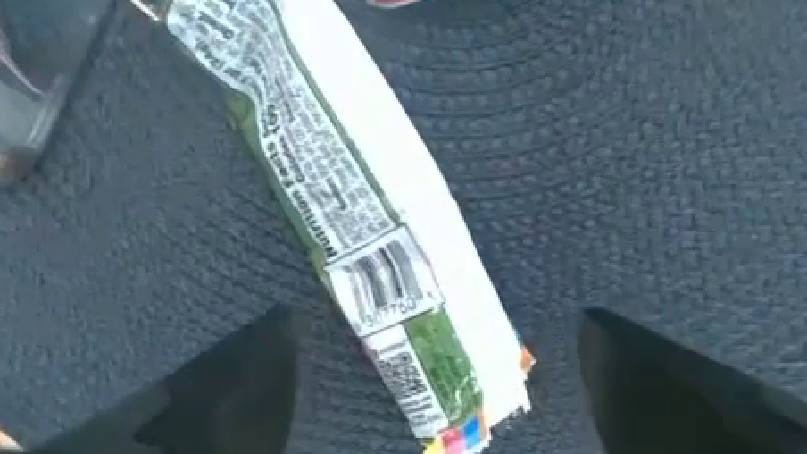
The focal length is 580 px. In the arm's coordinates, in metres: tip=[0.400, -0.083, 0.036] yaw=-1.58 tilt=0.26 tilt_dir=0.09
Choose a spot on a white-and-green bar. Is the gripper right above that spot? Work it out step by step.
White-and-green bar: at (334, 197)
Where the gripper would land: (428, 327)
Error right in the picture ≈ -0.020 m
Error up in the picture ≈ 0.029 m
Picture right, in the arm's axes = (cos(yaw), sin(yaw)) = (cos(-1.58), sin(-1.58)) = (-0.009, -1.000)
Picture up, in the arm's axes = (-sin(yaw), cos(yaw)) = (1.000, -0.009)
Move = error right × picture right + error up × picture up = -0.020 × (-0.009, -1.000) + 0.029 × (1.000, -0.009) = (0.029, 0.020) m
Target = tip + move = (0.400, -0.083) + (0.029, 0.020) = (0.429, -0.063) m
Distance to move = √(0.029² + 0.020²) = 0.035 m
Lined up (within 0.02 m)? 0.035 ≥ 0.02, so no
